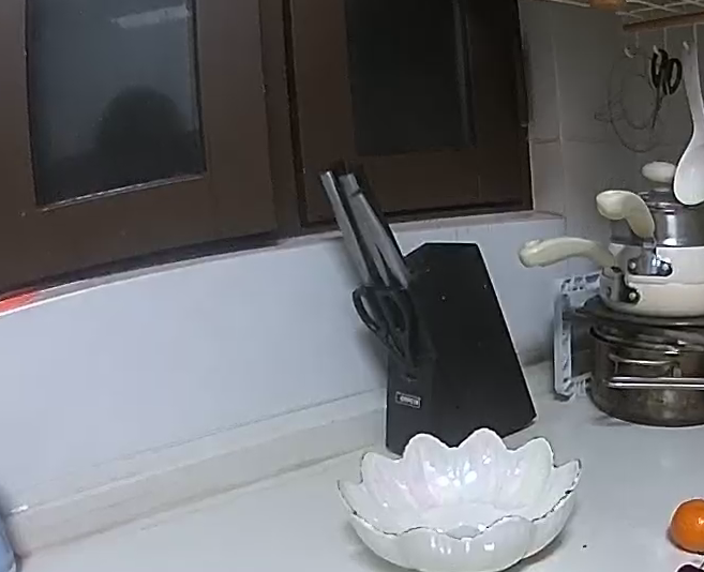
Prompt: Tell me the distance between the camera and the surface at (166, 364).
Response: That's 0.682 m.

Prompt: Tell me the distance between the camera and the surface at (454, 268).
Response: That's 0.690 m.

Prompt: Tell me the distance between the camera and the surface at (120, 390).
Response: That's 0.661 m.

Prompt: Tell me the distance between the camera and the surface at (136, 230).
Response: That's 0.696 m.

Prompt: Tell me the distance between the camera and the surface at (302, 47).
Response: That's 0.789 m.

Prompt: Tell me the distance between the camera and the surface at (130, 266).
Response: That's 0.702 m.

Prompt: For this image, determine the depth of the surface at (550, 201).
Response: About 0.934 m.

Prompt: how far is it the surface at (454, 268) to the surface at (130, 266)
Response: Close to 0.350 m.

